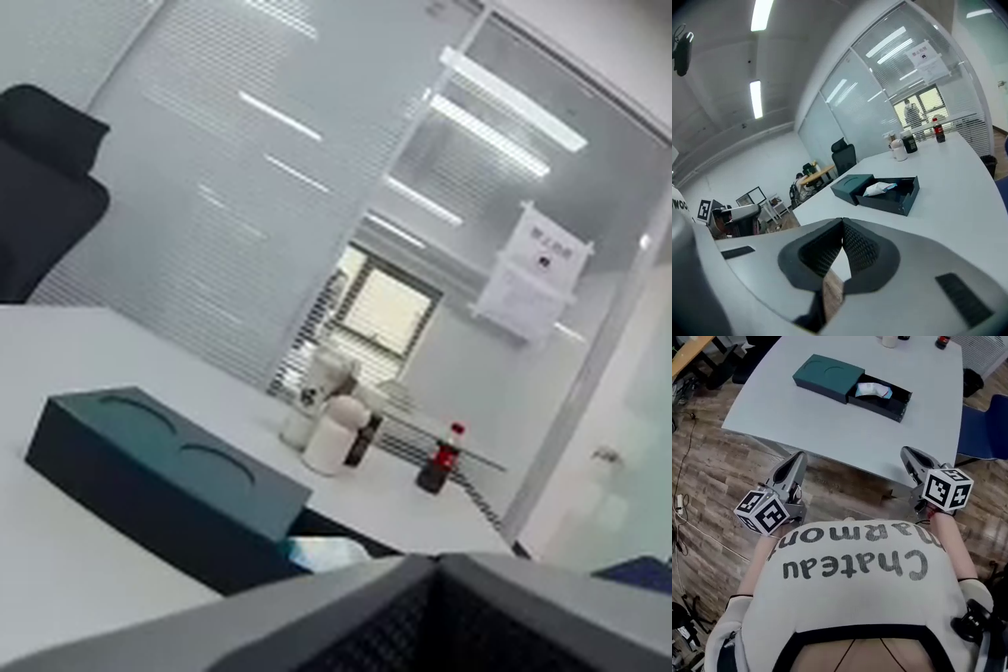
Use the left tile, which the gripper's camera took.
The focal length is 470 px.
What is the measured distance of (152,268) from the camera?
1682mm

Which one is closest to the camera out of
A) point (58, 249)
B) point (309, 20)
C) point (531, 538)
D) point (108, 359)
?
point (108, 359)

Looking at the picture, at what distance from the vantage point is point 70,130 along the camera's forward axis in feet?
3.895

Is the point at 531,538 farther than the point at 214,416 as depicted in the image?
Yes

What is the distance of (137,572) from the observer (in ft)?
1.146

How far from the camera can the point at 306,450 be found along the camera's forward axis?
0.811m

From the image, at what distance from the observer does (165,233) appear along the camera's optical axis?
5.501 feet

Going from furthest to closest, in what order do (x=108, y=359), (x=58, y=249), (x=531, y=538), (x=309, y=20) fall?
(x=531, y=538) → (x=309, y=20) → (x=58, y=249) → (x=108, y=359)

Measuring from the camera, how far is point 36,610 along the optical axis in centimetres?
25.9

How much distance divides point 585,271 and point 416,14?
4.157 feet

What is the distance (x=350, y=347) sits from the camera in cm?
174.4

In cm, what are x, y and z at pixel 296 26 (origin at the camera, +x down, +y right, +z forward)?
(-120.0, -18.4, 165.2)

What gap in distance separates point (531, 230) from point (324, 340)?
911 millimetres

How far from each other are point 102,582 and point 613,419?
6.783 ft

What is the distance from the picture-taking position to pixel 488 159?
5.571 feet

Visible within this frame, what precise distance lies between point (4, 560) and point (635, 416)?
222.5cm

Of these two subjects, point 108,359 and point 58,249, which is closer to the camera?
point 108,359

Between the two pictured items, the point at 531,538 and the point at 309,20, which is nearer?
the point at 309,20

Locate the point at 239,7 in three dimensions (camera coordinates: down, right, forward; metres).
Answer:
(-1.282, -0.414, 1.643)

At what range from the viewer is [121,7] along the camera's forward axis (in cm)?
162.8

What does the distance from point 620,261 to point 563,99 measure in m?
0.736

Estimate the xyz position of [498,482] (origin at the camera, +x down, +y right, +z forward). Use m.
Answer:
(0.597, 0.639, 1.787)

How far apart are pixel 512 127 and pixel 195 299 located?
138.8 centimetres
